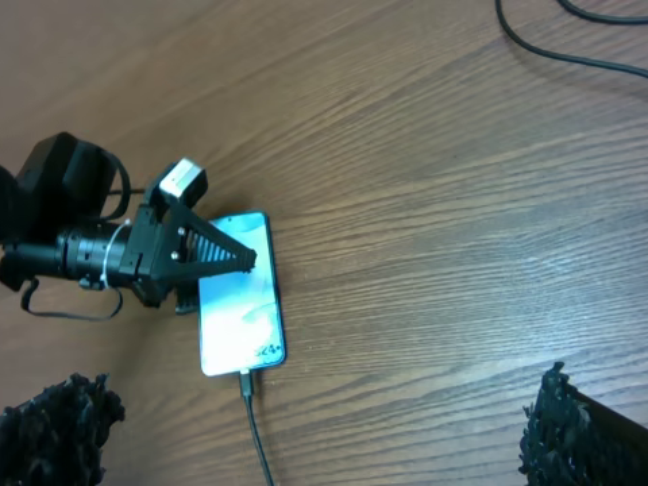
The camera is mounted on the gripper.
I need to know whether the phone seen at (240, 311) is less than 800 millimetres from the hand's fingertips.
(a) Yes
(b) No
a
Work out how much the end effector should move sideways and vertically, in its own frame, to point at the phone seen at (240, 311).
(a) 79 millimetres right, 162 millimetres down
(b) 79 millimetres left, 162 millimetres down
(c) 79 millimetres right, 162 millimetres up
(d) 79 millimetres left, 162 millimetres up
b
